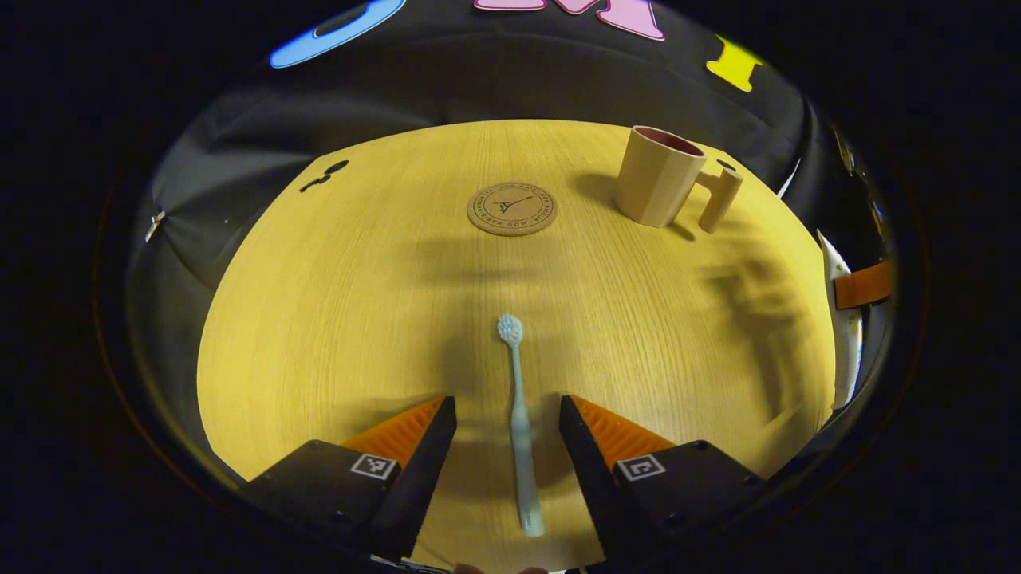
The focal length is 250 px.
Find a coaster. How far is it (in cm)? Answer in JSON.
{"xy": [511, 209], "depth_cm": 25.2}
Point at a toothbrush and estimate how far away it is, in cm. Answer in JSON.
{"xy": [519, 422], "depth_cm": 13.6}
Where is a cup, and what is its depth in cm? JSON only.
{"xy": [659, 175], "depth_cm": 17.4}
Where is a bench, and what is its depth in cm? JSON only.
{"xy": [335, 303], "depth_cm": 19.5}
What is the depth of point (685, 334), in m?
0.171
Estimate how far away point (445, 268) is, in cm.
21.4
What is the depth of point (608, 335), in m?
0.176
